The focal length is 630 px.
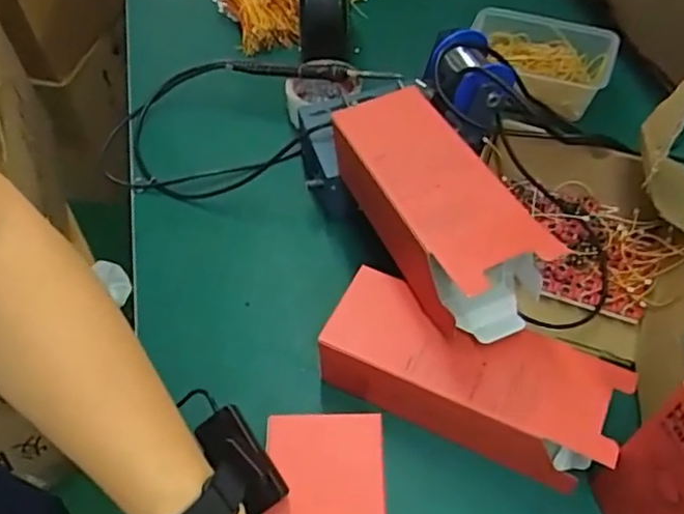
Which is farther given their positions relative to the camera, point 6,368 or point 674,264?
point 674,264

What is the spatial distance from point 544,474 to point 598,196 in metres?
0.290

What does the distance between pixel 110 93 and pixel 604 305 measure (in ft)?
4.070

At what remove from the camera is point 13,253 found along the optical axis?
0.314 m

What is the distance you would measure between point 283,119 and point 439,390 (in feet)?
1.320

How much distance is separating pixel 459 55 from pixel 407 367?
334 mm

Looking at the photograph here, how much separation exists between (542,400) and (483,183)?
6.77 inches

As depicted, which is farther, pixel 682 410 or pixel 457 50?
pixel 457 50

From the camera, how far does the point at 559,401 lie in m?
0.476

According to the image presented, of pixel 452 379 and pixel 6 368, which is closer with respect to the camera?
pixel 6 368

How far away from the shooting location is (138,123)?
2.520 feet

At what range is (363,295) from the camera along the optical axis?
0.536 metres

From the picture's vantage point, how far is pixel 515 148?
2.085 feet

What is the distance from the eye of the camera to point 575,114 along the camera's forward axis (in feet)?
2.426

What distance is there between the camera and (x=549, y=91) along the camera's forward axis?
72.5 centimetres

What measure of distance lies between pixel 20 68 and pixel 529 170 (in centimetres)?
105.8

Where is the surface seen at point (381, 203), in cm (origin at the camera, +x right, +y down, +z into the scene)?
(3.3, -4.4, 51.1)

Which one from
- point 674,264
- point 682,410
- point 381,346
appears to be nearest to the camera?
point 682,410

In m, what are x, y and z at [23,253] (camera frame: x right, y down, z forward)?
(-0.162, -0.002, 0.319)

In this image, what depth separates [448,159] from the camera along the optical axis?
20.18 inches

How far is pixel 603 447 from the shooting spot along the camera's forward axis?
44.6cm

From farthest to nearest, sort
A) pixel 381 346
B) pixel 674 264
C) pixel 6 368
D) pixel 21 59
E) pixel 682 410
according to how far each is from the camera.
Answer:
pixel 21 59 → pixel 674 264 → pixel 381 346 → pixel 682 410 → pixel 6 368

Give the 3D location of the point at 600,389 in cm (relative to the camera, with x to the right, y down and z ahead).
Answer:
(19.5, 9.9, 47.4)
